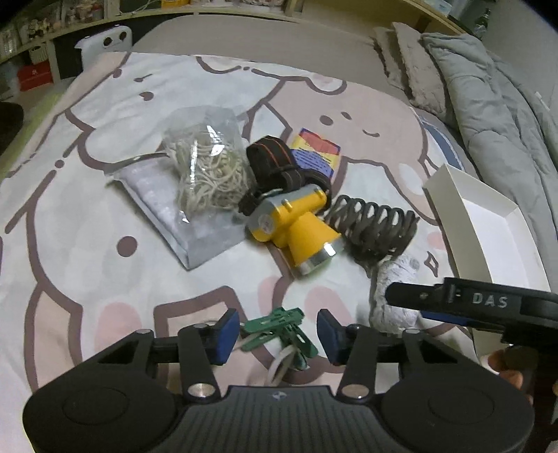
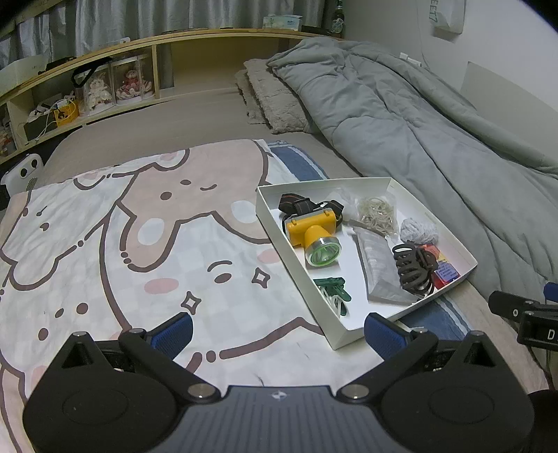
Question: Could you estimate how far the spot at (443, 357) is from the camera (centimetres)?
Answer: 8.0

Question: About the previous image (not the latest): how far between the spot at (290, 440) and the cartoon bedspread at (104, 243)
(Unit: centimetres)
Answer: 22.9

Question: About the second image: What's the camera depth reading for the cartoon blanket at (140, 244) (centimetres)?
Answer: 37.9

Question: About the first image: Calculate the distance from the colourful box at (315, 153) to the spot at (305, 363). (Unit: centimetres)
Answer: 23.9

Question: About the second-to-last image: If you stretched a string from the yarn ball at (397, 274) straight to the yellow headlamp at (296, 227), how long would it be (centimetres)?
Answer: 10.5

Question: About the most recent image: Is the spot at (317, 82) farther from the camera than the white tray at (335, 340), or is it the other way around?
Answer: spot at (317, 82)

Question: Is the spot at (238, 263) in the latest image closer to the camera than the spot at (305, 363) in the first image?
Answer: No

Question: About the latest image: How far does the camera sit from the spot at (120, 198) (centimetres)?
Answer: 44.5

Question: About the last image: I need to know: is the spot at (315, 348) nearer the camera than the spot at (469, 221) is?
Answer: Yes

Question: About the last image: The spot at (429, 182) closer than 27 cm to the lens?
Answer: No

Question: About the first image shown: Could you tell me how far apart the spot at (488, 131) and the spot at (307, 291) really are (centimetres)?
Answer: 66.9

